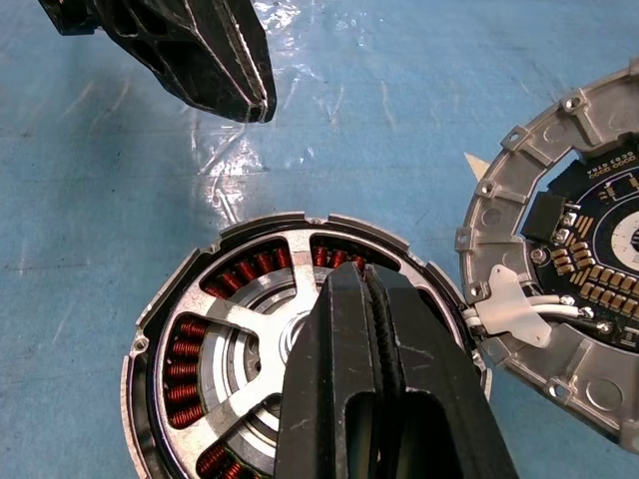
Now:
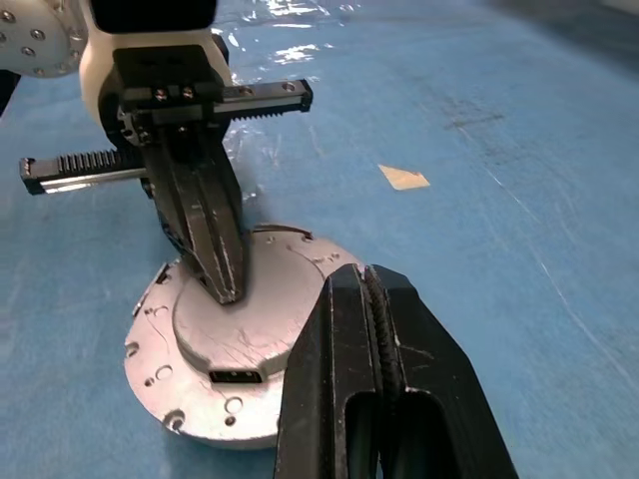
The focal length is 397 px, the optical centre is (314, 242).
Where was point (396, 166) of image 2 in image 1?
[486, 158]
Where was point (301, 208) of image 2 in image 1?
[360, 191]
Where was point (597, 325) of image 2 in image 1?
out of view
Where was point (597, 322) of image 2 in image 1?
out of view
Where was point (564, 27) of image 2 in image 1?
out of view
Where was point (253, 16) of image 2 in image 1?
out of view
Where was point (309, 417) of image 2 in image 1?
on the gripper
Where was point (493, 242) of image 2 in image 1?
hidden
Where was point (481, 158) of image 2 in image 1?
hidden
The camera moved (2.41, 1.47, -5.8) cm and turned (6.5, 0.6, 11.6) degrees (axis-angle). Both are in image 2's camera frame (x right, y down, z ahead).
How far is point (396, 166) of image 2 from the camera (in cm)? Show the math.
In image 1: (486, 158)
Lens distortion: small
With the camera's turn undone = (486, 158) rotated by (-6.5, -0.6, -11.6) degrees = (462, 173)
Shift in x = 462 - 396 = 66 px
Pixels from centre = 462 - 314 = 148 px
Depth = (focal length * move right - pixels from centre * move ahead) / shift = (397 * 2.41 - 148 * (-5.8)) / 66 = (956.77 - (-858.4)) / 66 = 1815.17 / 66 = 27.5 cm
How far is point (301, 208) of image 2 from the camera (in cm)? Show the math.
In image 1: (360, 191)
Lens distortion: small
With the camera's turn undone = (360, 191) rotated by (-6.5, -0.6, -11.6) degrees = (349, 228)
Shift in x = 349 - 301 = 48 px
Pixels from centre = 349 - 314 = 35 px
Depth = (focal length * move right - pixels from centre * move ahead) / shift = (397 * 2.41 - 35 * (-5.8)) / 48 = (956.77 - (-203)) / 48 = 1159.77 / 48 = 24.2 cm
